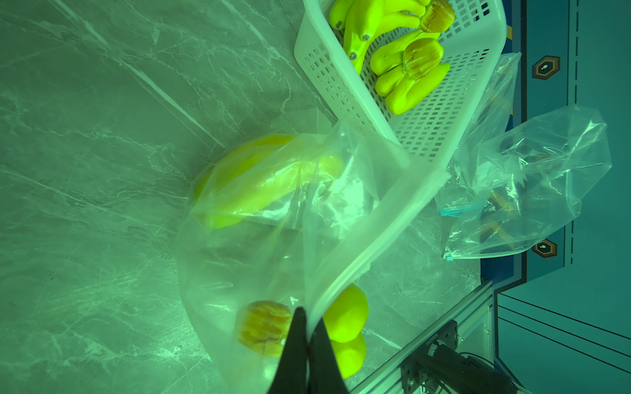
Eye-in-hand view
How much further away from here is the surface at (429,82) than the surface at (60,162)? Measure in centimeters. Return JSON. {"result_cm": 17.3}
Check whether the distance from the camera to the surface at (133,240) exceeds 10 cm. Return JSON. {"result": true}
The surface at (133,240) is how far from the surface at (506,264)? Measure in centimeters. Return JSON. {"result_cm": 83.6}
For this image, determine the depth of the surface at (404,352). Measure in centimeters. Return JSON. {"result_cm": 45.0}
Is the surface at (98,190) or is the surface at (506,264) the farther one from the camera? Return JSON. {"result": "surface at (506,264)"}
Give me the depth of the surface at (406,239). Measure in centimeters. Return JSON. {"result_cm": 43.7}
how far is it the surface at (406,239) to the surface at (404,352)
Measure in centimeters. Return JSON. {"result_cm": 21.7}
